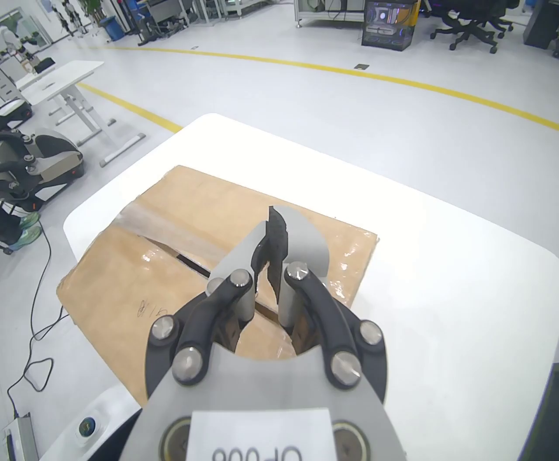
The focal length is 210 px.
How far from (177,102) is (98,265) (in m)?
2.502

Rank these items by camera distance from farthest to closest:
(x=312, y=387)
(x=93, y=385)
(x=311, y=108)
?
(x=311, y=108) → (x=93, y=385) → (x=312, y=387)

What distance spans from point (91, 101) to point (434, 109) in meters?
3.956

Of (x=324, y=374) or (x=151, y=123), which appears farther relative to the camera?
(x=151, y=123)

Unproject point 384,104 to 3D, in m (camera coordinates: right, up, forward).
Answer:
(0.916, 0.953, 1.572)

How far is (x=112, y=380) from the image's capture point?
35.36 inches

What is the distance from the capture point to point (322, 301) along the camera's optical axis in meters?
0.075

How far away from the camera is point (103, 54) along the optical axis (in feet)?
13.436

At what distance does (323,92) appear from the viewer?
180.2cm

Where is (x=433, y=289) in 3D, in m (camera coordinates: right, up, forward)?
(0.262, -0.102, 0.314)

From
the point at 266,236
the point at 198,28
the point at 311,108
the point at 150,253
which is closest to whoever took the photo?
the point at 266,236

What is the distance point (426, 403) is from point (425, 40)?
3312 millimetres

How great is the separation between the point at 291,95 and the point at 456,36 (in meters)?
2.130

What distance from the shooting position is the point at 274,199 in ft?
0.857

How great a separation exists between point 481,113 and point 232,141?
189.6 centimetres

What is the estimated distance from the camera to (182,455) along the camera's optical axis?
0.148ft

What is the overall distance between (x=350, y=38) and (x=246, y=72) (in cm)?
136.2

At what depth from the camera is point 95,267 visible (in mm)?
256

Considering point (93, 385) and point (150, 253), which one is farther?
point (93, 385)

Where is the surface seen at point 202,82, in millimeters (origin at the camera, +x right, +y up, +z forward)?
(-759, 1651, 2360)

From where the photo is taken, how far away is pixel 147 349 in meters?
0.066

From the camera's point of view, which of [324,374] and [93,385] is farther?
[93,385]

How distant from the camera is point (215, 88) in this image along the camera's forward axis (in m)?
2.207
